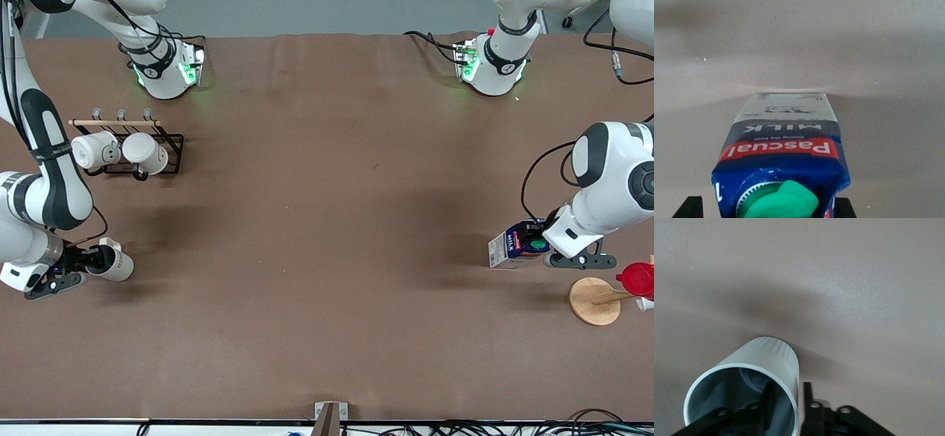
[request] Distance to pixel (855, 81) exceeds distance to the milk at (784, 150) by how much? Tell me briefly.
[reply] Pixel (855, 81) sits 166 mm further back.
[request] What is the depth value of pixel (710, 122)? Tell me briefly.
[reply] Roughly 319 mm from the viewpoint.
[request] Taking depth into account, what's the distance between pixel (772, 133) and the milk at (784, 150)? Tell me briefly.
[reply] It comes to 26 mm.
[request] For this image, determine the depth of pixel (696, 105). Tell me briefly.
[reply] Its depth is about 315 mm.
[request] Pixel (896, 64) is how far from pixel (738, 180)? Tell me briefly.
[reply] Around 230 mm, point to point.
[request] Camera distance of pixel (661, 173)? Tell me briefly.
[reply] Roughly 332 mm from the viewpoint.
